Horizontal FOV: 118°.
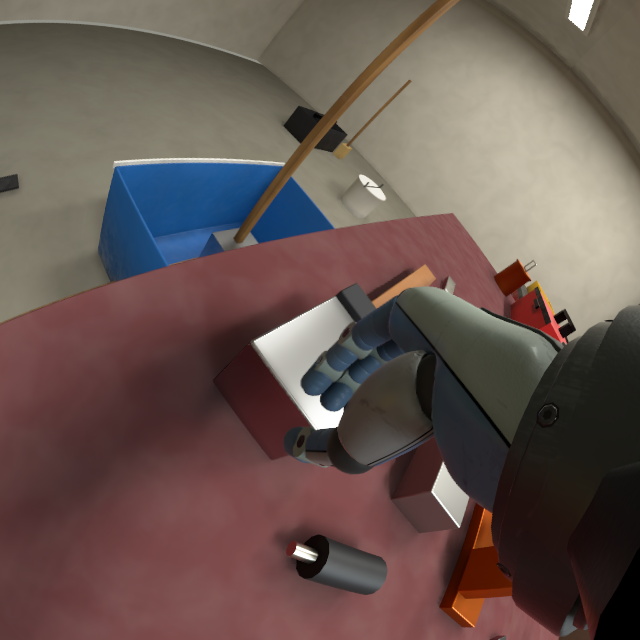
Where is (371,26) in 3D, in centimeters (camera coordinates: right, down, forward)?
(79.2, -451.4, 322.1)

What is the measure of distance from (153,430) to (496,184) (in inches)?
172.59

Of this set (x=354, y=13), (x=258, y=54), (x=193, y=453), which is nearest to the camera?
(x=193, y=453)

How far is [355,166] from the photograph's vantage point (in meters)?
3.63

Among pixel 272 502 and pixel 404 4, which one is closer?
pixel 272 502

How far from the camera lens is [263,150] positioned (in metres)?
2.31

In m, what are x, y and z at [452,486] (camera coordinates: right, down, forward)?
(0.128, 0.160, 0.251)

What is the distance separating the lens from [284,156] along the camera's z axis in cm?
248.8

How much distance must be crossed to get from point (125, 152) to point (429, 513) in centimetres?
198.0

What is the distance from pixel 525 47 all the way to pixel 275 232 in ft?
14.27

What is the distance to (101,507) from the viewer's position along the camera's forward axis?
0.13 m

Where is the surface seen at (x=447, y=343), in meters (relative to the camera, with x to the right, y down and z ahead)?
(0.031, 0.006, 0.072)

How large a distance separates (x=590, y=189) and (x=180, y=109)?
4579mm

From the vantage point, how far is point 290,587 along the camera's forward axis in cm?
16.4

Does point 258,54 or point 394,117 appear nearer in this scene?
point 394,117

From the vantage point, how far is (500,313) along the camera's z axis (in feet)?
3.12

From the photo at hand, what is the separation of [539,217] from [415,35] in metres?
3.71

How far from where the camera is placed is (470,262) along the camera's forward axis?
1.02 m

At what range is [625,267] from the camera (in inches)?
103.27

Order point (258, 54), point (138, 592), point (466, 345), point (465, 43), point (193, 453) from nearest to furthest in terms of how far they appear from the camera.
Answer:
1. point (466, 345)
2. point (138, 592)
3. point (193, 453)
4. point (465, 43)
5. point (258, 54)

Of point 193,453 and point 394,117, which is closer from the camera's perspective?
point 193,453

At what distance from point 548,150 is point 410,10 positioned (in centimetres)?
288.4

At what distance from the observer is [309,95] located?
4.23 m
